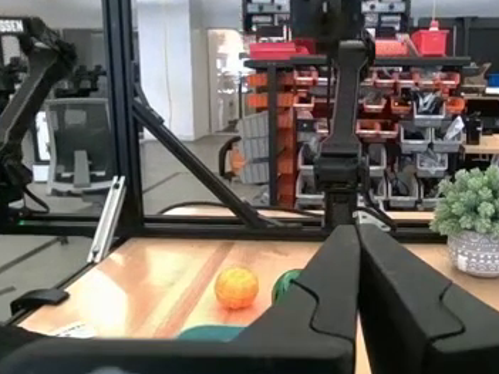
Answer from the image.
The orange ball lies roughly 44.7 cm from the fingertips.
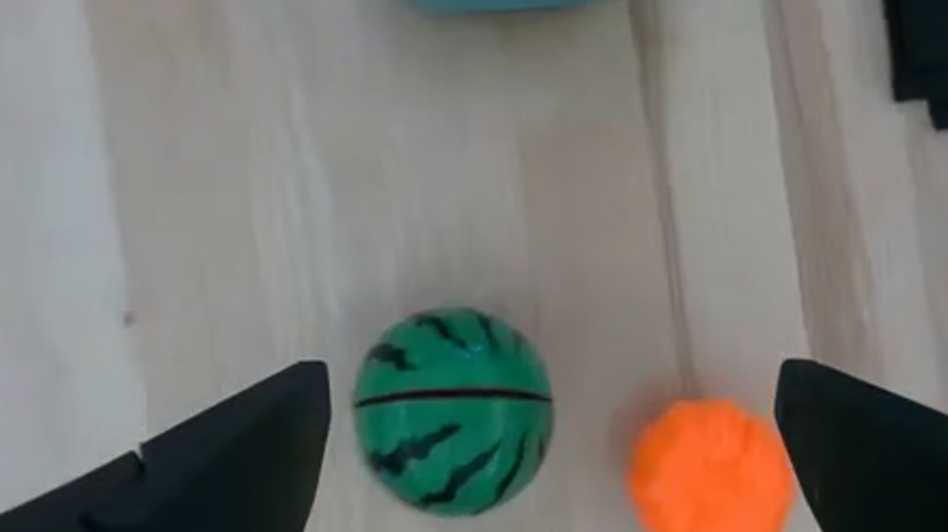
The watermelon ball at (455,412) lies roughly 8.3 cm from the fingertips.
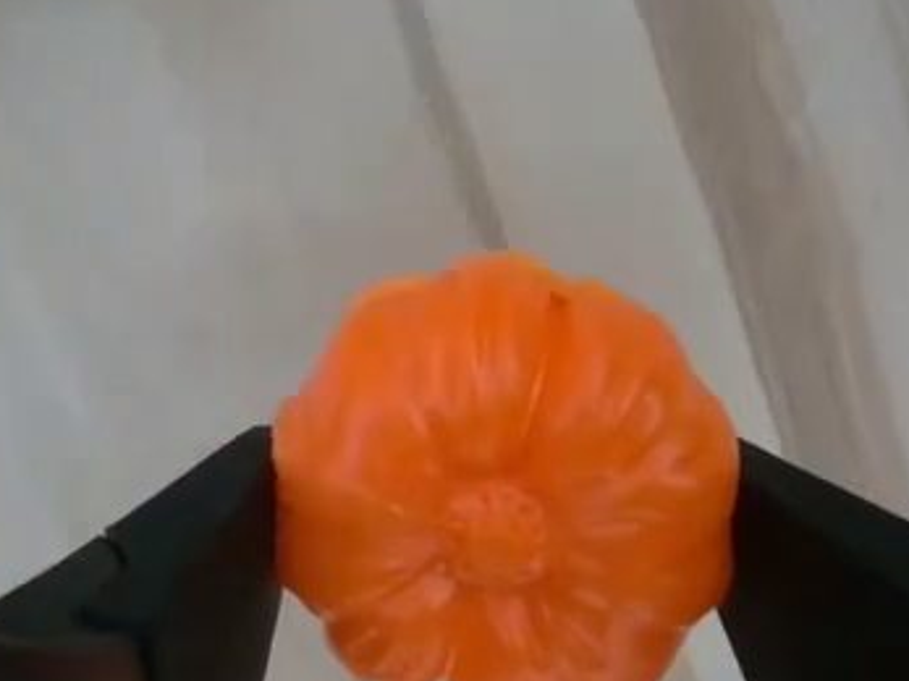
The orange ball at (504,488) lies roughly 2.4 cm from the fingertips.
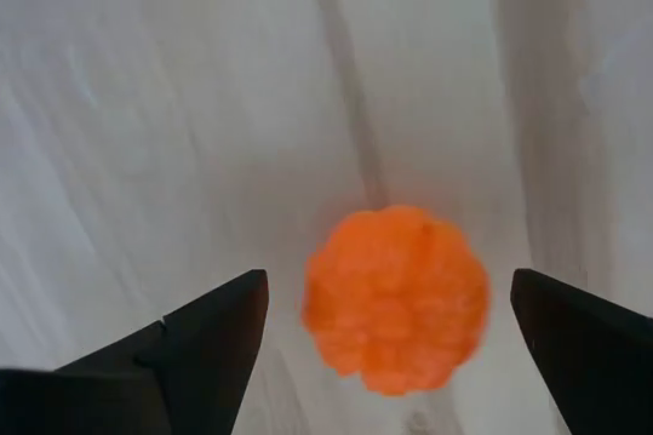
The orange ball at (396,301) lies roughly 1.7 cm from the fingertips.
